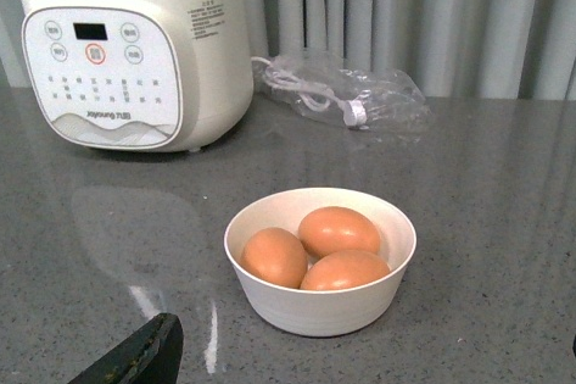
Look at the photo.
forward gap from the gripper tips along the approach axis to the white kitchen appliance - 36.8 centimeters
the white kitchen appliance left/right of gripper - left
the white bowl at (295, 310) sideways distance from gripper - left 2.7 centimeters
gripper advance to level with the white bowl - 13.0 centimeters
